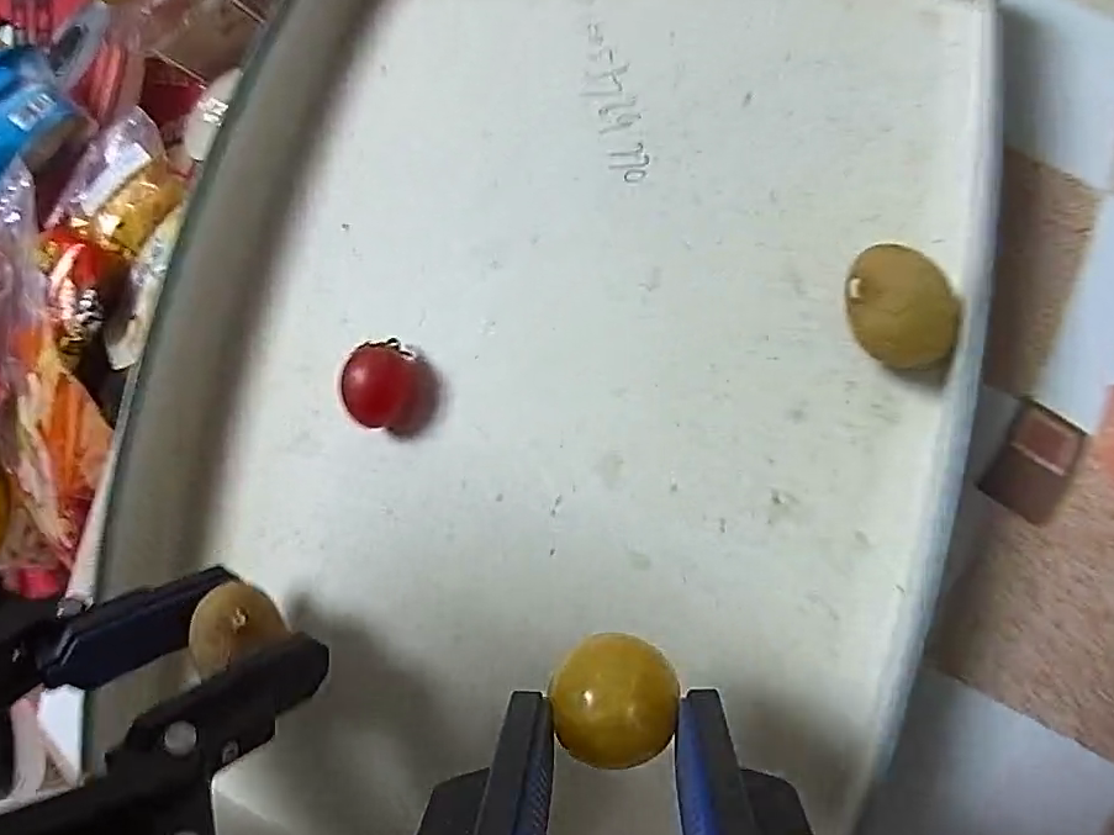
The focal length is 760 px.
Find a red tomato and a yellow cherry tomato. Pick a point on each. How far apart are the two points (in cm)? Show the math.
Red tomato: at (378, 382), depth: about 17.9 cm
Yellow cherry tomato: at (617, 695), depth: about 11.9 cm
Gap in the image plane: about 8.5 cm
Depth gap = 17.9 - 11.9 = 6.0 cm
Total distance = sqrt(gap in the image plane^2 + depth gap^2) = sqrt(8.5^2 + 6.0^2) = 10.4 cm
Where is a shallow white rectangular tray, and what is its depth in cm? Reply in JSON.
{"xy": [590, 143], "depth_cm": 18.4}
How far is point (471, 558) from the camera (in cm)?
18.7
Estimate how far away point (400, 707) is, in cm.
19.1
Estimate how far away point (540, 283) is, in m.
0.185
